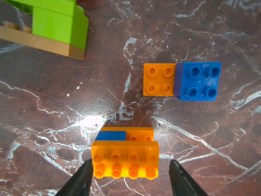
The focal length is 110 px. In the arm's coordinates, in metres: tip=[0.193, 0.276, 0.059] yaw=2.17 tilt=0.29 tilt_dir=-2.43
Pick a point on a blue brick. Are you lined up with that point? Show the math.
Blue brick: at (199, 81)
Where the gripper would land: (131, 157)
Error right in the picture ≈ 0.059 m
Error up in the picture ≈ 0.065 m
Picture right, in the arm's axes = (cos(yaw), sin(yaw)) = (cos(2.17), sin(2.17)) = (-0.564, 0.826)
Picture up, in the arm's axes = (-sin(yaw), cos(yaw)) = (-0.826, -0.564)
Move = error right × picture right + error up × picture up = 0.059 × (-0.564, 0.826) + 0.065 × (-0.826, -0.564) = (-0.087, 0.012) m
New position = tip + move = (0.193, 0.276) + (-0.087, 0.012) = (0.106, 0.288) m
Distance to move = √((-0.087)² + 0.012²) = 0.088 m
Lined up (within 0.02 m)? 0.088 ≥ 0.02, so no
